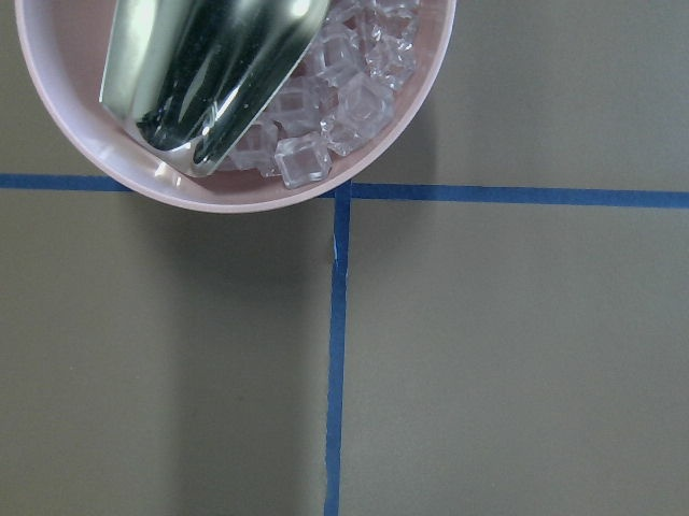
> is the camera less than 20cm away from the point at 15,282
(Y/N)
N
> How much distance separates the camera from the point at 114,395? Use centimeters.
33.5cm
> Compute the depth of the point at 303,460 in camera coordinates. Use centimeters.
32.9cm
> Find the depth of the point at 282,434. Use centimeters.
32.9cm
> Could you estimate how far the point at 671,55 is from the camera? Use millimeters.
303mm
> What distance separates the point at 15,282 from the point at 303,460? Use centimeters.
22.8cm
